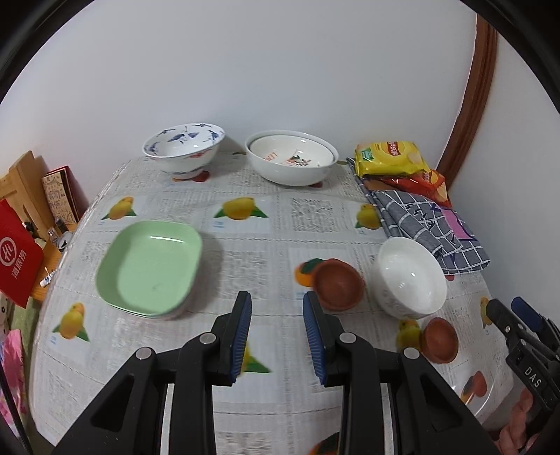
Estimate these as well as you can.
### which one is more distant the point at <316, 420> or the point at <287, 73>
The point at <287, 73>.

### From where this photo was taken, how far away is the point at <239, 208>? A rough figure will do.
36 cm.

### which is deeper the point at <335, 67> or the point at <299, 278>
The point at <335, 67>.

